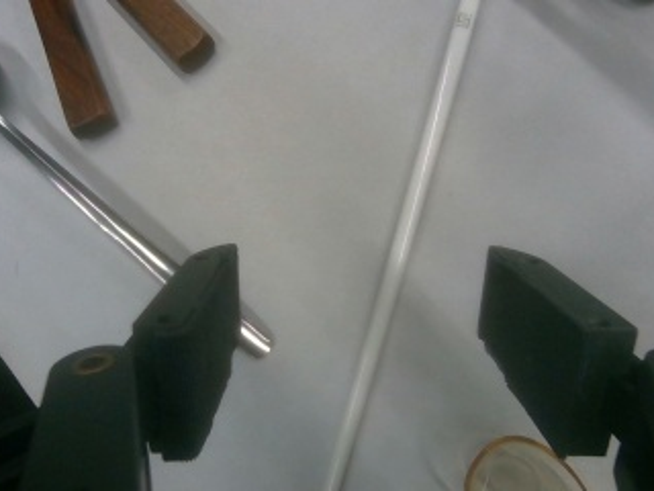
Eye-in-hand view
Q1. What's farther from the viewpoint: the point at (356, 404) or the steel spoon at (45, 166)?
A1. steel spoon at (45, 166)

